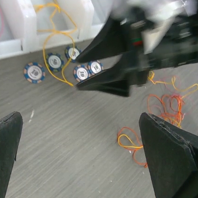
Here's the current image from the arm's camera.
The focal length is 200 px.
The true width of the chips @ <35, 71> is 4.0 centimeters.
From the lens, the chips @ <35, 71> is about 38.3 centimeters away.
